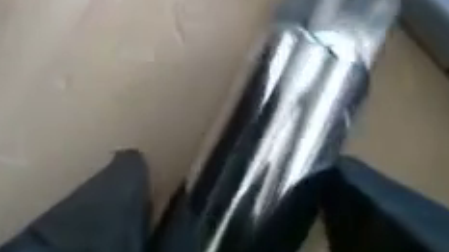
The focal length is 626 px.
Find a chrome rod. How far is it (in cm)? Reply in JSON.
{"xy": [280, 139], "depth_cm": 9.5}
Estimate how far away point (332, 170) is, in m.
0.098
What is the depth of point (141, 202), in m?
0.094
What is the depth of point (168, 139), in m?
0.107
